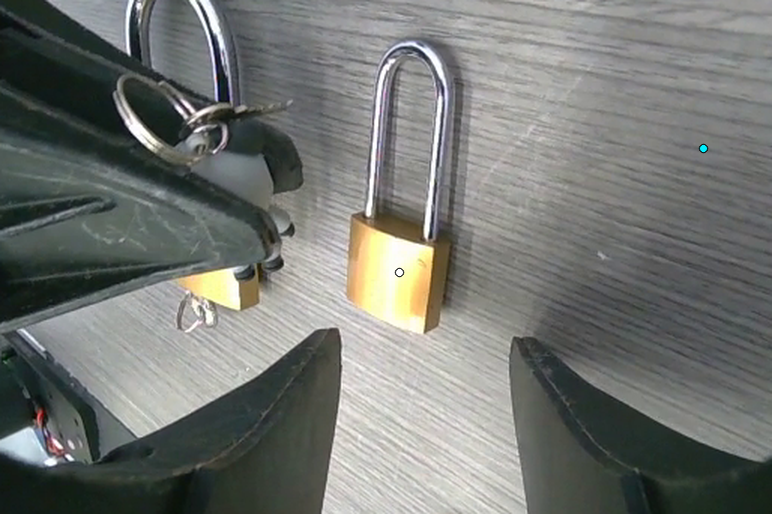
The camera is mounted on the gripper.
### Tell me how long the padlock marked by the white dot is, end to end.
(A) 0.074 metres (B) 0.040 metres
(A) 0.074 metres

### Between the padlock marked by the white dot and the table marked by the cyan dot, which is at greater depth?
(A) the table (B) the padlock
(B) the padlock

